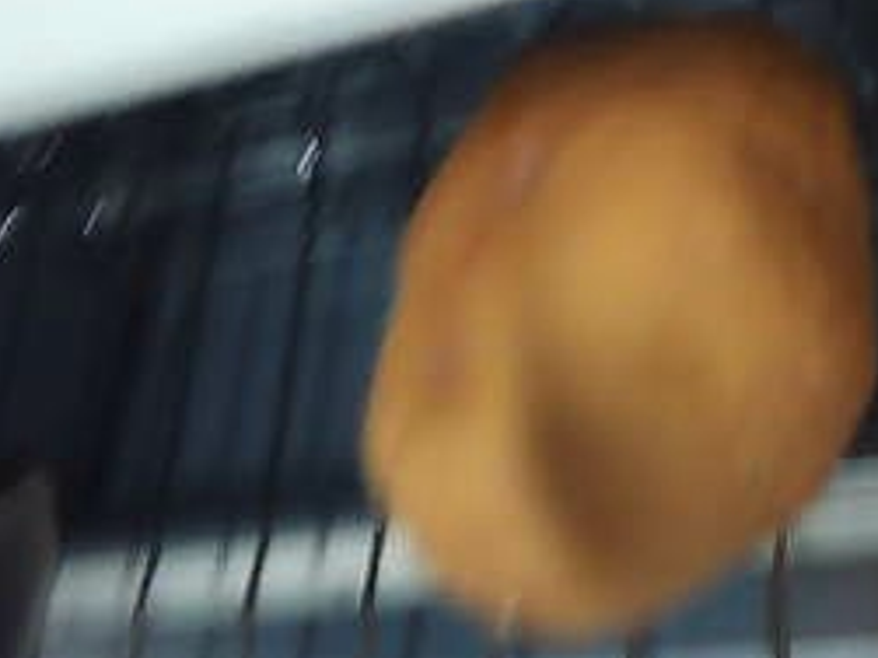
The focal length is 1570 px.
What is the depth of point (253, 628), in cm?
34.9
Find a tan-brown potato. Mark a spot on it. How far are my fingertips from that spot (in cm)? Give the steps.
Where the fingertips would meet: pixel (604, 477), depth ~ 13.4 cm
Tan-brown potato: pixel (627, 362), depth ~ 18.6 cm
Forward = object depth - fingertip depth = 18.6 - 13.4 = 5.2 cm
Right of the fingertips ~ 0.3 cm
Down from the fingertips ~ -0.4 cm
Straight-line distance = sqrt(forward**2 + right**2 + down**2) = sqrt(5.2**2 + 0.3**2 + (-0.4)**2) = 5.2 cm
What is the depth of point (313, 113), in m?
0.386
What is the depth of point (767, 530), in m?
0.199
